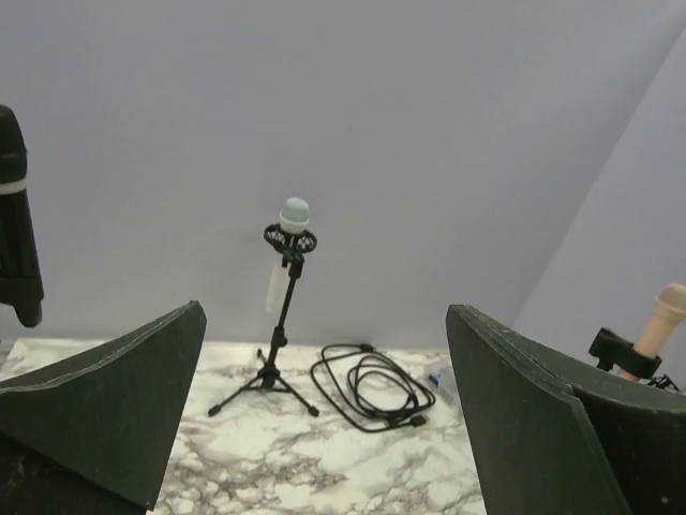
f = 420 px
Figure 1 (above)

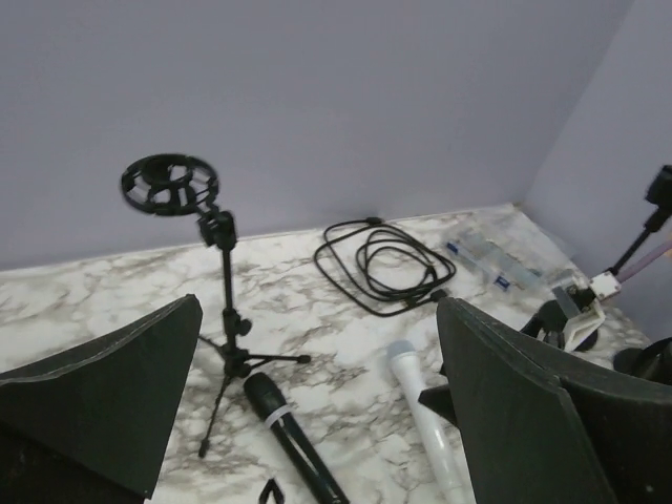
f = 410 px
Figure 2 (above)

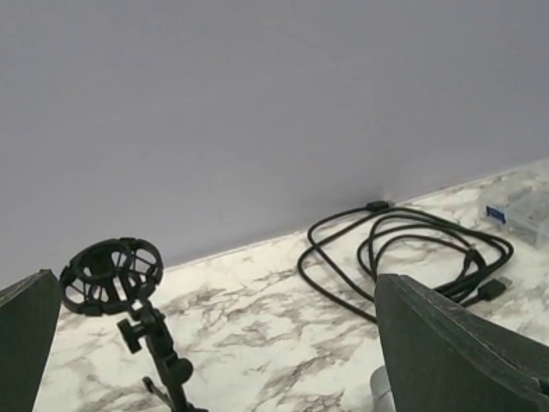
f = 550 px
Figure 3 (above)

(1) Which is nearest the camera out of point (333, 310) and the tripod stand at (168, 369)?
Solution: tripod stand at (168, 369)
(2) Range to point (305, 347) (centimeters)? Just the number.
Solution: 63.4
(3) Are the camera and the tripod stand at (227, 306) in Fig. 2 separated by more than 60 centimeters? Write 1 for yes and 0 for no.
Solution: 0
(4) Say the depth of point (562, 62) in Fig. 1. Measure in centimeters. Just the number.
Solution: 80.0
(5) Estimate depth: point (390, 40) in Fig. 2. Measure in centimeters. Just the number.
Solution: 63.4
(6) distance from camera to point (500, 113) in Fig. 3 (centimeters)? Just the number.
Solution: 85.3
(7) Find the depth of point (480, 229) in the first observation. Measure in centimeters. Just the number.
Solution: 95.4
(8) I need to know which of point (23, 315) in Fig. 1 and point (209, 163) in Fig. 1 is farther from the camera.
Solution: point (209, 163) in Fig. 1
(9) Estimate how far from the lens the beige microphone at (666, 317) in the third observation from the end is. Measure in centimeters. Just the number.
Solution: 64.7
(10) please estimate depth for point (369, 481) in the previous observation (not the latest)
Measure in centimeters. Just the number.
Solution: 52.2
